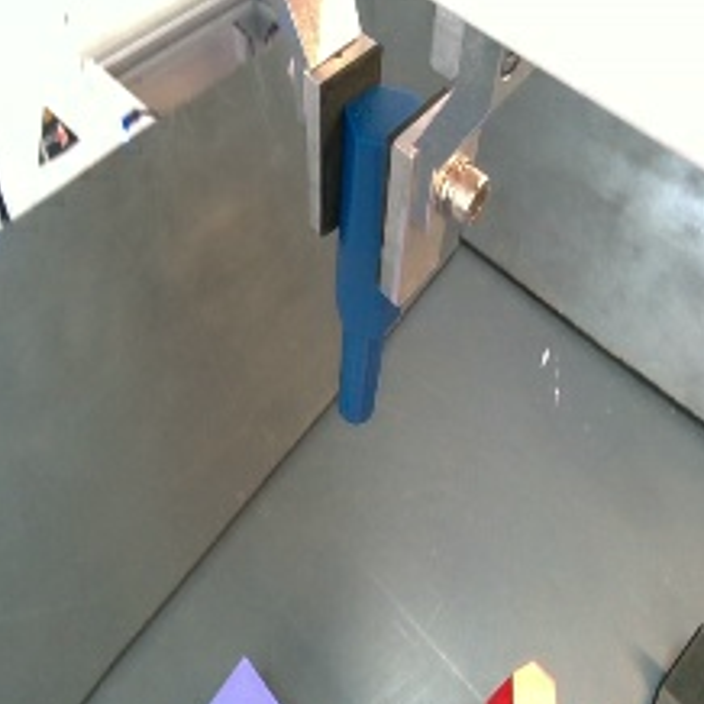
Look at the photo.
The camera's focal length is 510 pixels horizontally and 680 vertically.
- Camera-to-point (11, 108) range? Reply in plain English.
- In camera coordinates, point (11, 108) has a depth of 0.371 m.
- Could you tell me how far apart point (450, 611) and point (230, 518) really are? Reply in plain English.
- The direct distance between point (450, 611) and point (230, 518) works out to 0.165 m.
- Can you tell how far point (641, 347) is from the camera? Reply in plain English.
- From where the picture was taken, point (641, 347) is about 0.448 m away.
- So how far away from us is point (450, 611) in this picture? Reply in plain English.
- Point (450, 611) lies at roughly 0.356 m from the camera.
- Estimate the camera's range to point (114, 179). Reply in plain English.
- The distance from the camera to point (114, 179) is 0.321 m.
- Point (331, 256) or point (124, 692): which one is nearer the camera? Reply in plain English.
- Of the two, point (331, 256) and point (124, 692), the one nearest the camera is point (124, 692).
